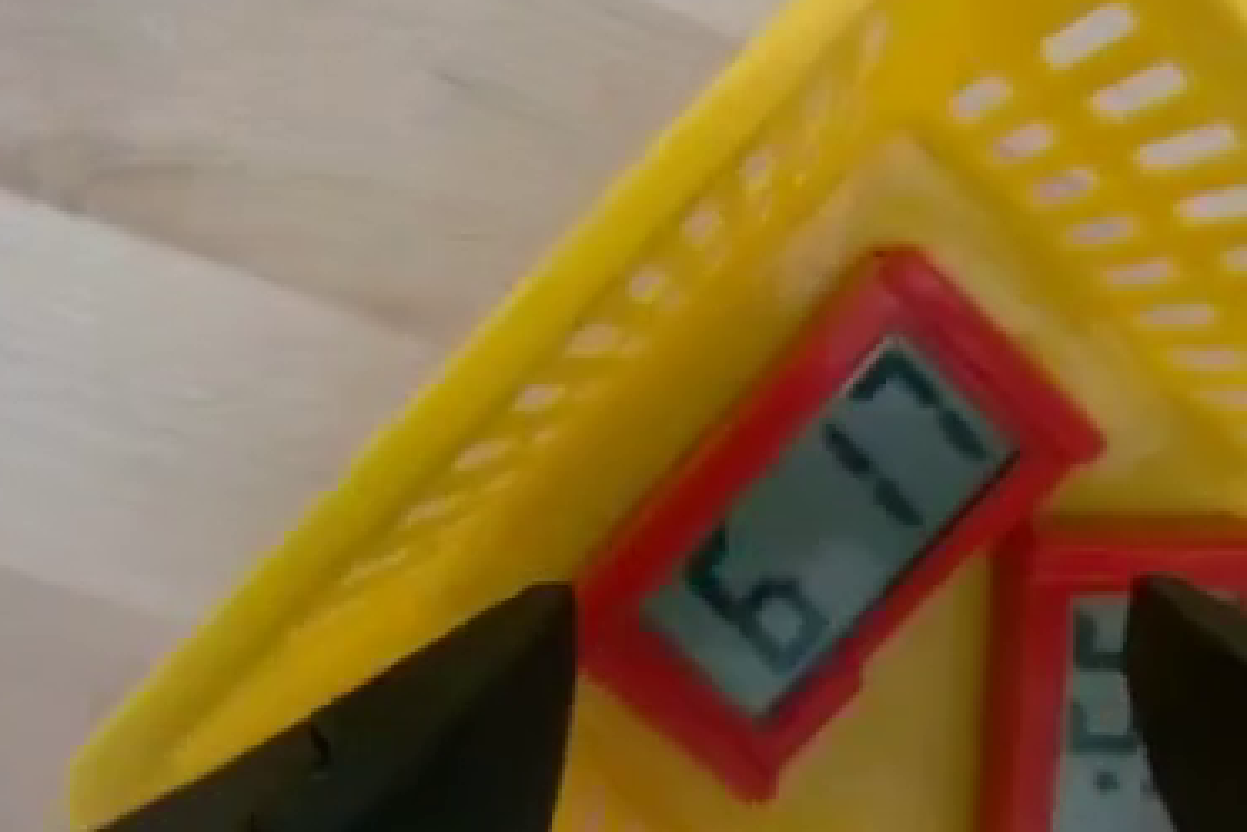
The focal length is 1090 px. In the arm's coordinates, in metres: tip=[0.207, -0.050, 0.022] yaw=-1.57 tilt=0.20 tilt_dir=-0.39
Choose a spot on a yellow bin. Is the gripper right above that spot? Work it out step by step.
Yellow bin: at (1051, 45)
Spot straight below the gripper: (836, 571)
Gap right in the picture ≈ 0.018 m
Gap up in the picture ≈ 0.057 m
Picture right, in the arm's axes = (cos(yaw), sin(yaw)) = (cos(-1.57), sin(-1.57)) = (0.001, -1.000)
Picture up, in the arm's axes = (-sin(yaw), cos(yaw)) = (1.000, 0.001)
Move = gap right × picture right + gap up × picture up = 0.018 × (0.001, -1.000) + 0.057 × (1.000, 0.001) = (0.057, -0.018) m
New position = tip + move = (0.207, -0.050) + (0.057, -0.018) = (0.264, -0.068) m
Length of the move = √(0.057² + (-0.018)²) = 0.060 m
Lined up (within 0.02 m)? 0.060 ≥ 0.02, so no
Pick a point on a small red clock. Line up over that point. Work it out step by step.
Small red clock: at (904, 436)
Spot straight below the gripper: (836, 571)
Gap right in the picture ≈ 0.008 m
Gap up in the picture ≈ 0.016 m
Picture right, in the arm's axes = (cos(yaw), sin(yaw)) = (cos(-1.57), sin(-1.57)) = (0.001, -1.000)
Picture up, in the arm's axes = (-sin(yaw), cos(yaw)) = (1.000, 0.001)
Move = gap right × picture right + gap up × picture up = 0.008 × (0.001, -1.000) + 0.016 × (1.000, 0.001) = (0.016, -0.008) m
New position = tip + move = (0.207, -0.050) + (0.016, -0.008) = (0.223, -0.058) m
Length of the move = √(0.016² + (-0.008)²) = 0.018 m
Lined up before moving (within 0.02 m)? 0.018 < 0.02, so yes
